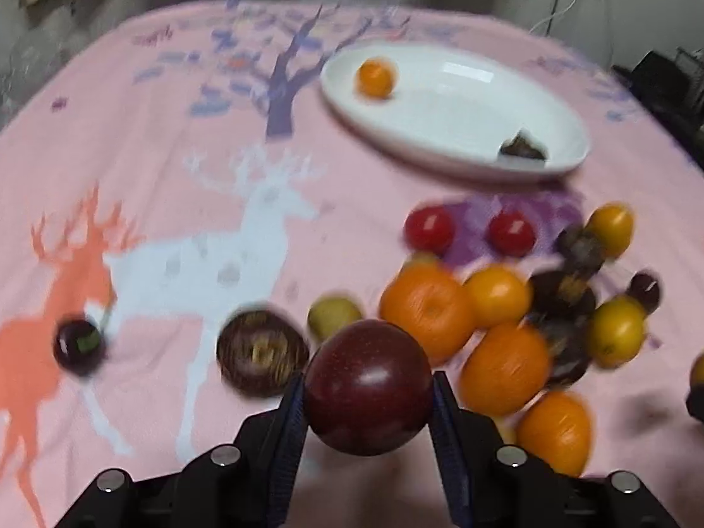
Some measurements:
<question>Pushing it away from the image centre, which direction does the small orange fruit seen at (507, 368) go: right or left?</question>
<answer>right</answer>
<question>Suppose the small orange fruit seen at (507, 368) is pushed on its left side, camera view. Does it slide toward the dark round fruit seen at (366, 391)?</question>
<answer>no</answer>
<question>When rendering a z-buffer whose values increase with distance from the camera, which has the larger value, the dark round fruit seen at (366, 391) or the small orange fruit seen at (507, 368)?</question>
<answer>the small orange fruit</answer>
<question>To line the dark cherry seen at (79, 346) up horizontally with the dark round fruit seen at (366, 391) in the image, which way should it not slide, left or right?</question>
<answer>left</answer>
